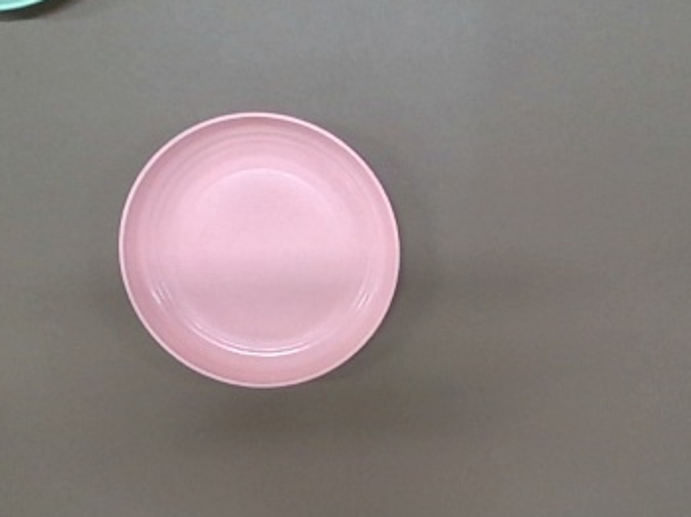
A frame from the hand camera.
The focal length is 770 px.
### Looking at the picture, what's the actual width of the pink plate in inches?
Roughly 7.8in.

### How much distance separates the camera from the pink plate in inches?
Roughly 22.2in.

